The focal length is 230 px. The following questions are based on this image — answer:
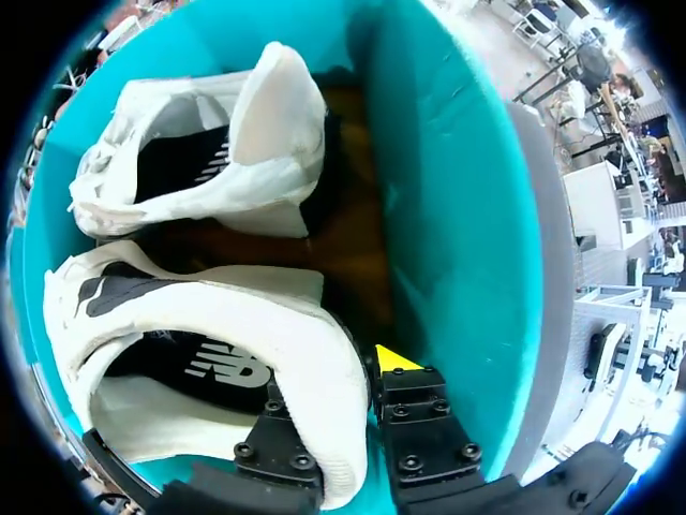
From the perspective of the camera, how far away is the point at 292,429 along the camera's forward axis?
0.059 m

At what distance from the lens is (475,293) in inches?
2.98

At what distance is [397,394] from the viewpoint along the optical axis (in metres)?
0.075

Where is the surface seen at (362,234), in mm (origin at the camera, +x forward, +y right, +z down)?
(177, 4, -23)

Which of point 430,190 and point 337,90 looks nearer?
point 430,190

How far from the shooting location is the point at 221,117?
111 millimetres

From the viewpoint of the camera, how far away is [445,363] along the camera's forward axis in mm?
101

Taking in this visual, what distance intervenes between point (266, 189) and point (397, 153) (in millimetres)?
84

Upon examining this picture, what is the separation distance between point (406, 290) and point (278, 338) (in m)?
0.101

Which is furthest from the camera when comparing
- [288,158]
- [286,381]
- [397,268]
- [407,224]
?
[397,268]

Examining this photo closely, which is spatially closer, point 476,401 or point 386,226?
point 476,401

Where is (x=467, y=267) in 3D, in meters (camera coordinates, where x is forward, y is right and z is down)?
(0.079, 0.042, 0.001)

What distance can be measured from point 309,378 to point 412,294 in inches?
3.65

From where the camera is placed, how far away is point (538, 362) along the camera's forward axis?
8.67 inches

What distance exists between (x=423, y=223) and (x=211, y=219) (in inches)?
6.57

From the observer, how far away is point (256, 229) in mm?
154

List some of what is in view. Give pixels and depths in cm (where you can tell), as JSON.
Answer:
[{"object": "shoebox", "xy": [461, 215], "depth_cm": 7.9}, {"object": "shoe", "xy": [214, 354]}]

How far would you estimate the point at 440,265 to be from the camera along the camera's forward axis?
0.100 metres
